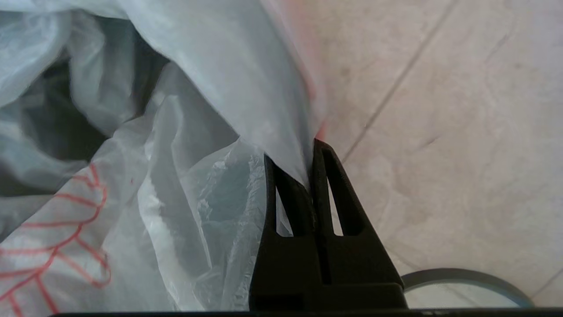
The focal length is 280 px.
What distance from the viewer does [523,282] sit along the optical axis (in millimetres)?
354

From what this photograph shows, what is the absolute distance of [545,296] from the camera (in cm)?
35.3

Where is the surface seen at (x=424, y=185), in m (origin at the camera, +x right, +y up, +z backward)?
(0.170, -0.031, -0.341)

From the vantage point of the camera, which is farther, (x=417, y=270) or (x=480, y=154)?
(x=417, y=270)

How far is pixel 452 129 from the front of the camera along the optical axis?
12.27 inches

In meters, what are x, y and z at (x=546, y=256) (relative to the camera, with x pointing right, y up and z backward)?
(0.315, -0.116, -0.337)

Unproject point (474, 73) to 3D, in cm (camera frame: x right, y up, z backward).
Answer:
(19.4, 8.7, -28.6)

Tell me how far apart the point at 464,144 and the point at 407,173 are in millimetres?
68

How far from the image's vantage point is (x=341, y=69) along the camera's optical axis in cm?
31.3

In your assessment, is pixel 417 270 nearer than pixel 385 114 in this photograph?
No

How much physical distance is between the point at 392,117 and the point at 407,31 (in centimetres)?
9.0

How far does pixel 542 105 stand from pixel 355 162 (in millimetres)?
193

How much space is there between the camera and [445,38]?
28.1cm

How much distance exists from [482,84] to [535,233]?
0.194m

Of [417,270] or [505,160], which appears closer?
[505,160]

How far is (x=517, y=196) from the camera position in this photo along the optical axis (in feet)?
1.056

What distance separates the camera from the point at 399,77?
303 millimetres

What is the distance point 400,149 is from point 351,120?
6.7 centimetres

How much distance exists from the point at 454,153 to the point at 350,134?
0.118 metres

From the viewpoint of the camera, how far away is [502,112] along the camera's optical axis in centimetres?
29.3

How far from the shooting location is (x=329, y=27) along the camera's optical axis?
303 millimetres
